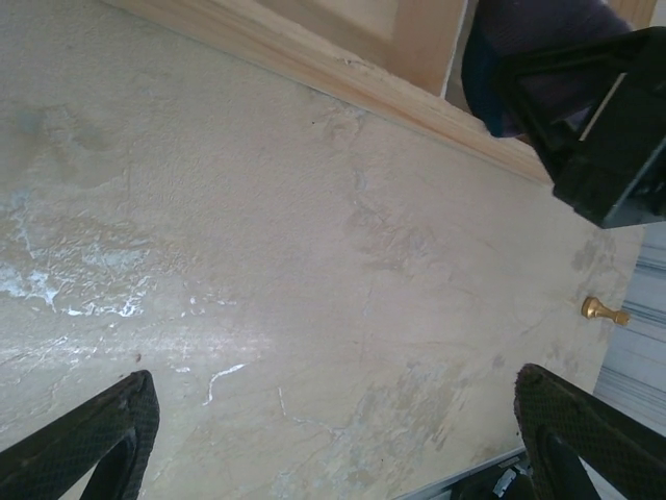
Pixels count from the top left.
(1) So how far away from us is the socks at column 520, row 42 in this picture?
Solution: 7.0 inches
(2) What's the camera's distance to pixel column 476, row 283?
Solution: 13.9 inches
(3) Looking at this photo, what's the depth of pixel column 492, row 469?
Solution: 18.2 inches
